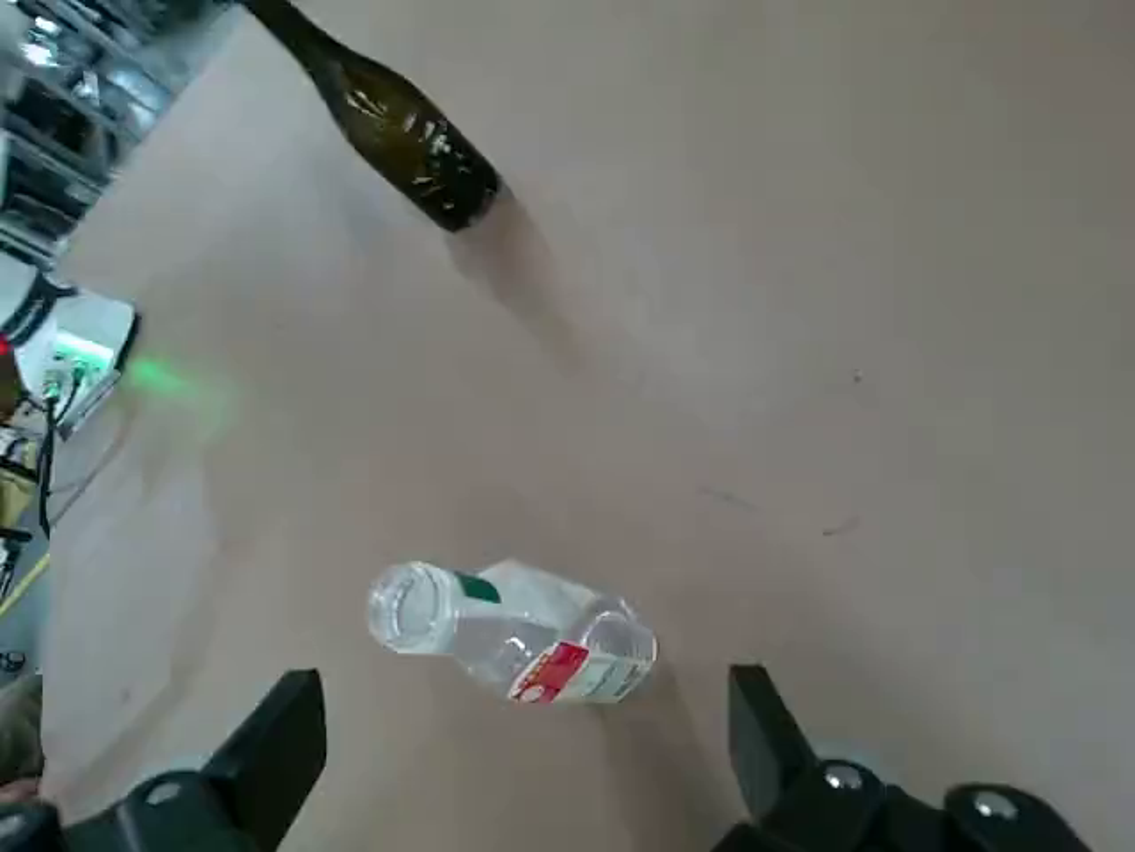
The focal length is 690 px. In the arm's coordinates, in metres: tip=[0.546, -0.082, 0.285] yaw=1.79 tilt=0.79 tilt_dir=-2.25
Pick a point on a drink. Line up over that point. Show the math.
Drink: pixel (538, 638)
Going straight down, the gripper lands at: (833, 731)
Offset right in the picture ~ -0.096 m
Offset up in the picture ~ 0.038 m
Picture right, in the arm's axes = (cos(yaw), sin(yaw)) = (cos(1.79), sin(1.79)) = (-0.217, 0.976)
Picture up, in the arm's axes = (-sin(yaw), cos(yaw)) = (-0.976, -0.217)
Move = offset right * picture right + offset up * picture up = -0.096 * (-0.217, 0.976) + 0.038 * (-0.976, -0.217) = (-0.016, -0.102) m
New position = tip + move = (0.546, -0.082) + (-0.016, -0.102) = (0.530, -0.184) m
Distance to move = sqrt((-0.016)**2 + (-0.102)**2) = 0.103 m
Already lined up (within 0.02 m)? 0.103 >= 0.02, so no
